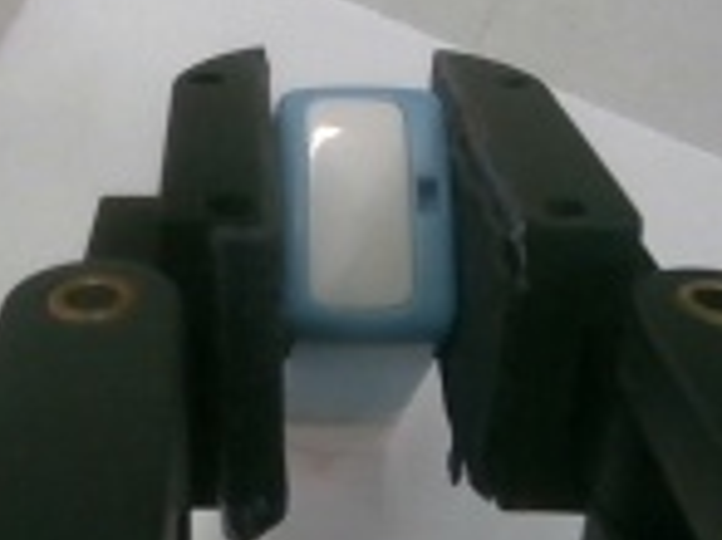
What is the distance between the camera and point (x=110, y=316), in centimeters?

7.7 cm

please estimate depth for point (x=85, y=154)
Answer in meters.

0.147 m

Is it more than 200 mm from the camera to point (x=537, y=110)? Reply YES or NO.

NO

